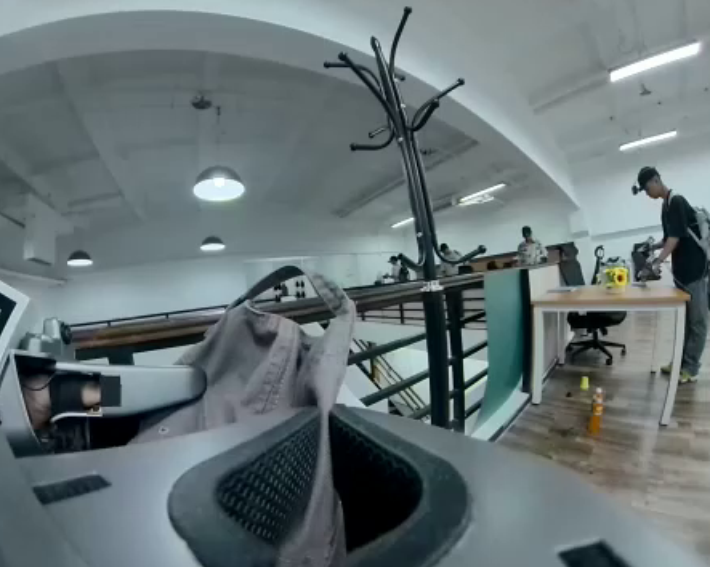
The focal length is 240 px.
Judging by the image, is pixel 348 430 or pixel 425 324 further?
pixel 425 324

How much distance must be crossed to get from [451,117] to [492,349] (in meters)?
1.621

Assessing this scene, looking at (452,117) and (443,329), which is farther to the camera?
(452,117)

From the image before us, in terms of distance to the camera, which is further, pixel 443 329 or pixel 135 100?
pixel 135 100

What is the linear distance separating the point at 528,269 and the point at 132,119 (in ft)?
12.944

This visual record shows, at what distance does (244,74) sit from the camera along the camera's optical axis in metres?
1.813

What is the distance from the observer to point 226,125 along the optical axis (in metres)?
2.447

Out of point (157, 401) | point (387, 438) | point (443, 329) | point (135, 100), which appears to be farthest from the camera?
point (135, 100)

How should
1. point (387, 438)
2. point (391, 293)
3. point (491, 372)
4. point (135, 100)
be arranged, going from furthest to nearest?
point (135, 100), point (491, 372), point (391, 293), point (387, 438)

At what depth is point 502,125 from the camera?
73.40 inches

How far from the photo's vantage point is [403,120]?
0.545 m

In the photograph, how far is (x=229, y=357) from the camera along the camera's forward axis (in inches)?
5.65

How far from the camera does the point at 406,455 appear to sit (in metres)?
0.066

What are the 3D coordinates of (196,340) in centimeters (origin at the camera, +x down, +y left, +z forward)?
(15.0, 41.3, 54.4)

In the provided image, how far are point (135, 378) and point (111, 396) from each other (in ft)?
0.062

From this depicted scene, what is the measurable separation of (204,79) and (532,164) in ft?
11.944

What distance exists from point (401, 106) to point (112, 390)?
2.412 feet

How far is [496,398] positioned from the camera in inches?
51.43

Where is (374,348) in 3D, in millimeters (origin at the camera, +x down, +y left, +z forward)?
(242, -74, 888)

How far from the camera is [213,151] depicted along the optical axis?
2.817 meters

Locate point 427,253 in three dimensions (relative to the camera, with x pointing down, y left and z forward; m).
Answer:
(-0.068, -0.166, 0.551)

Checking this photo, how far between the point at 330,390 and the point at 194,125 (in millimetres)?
3384

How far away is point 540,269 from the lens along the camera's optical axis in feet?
5.517
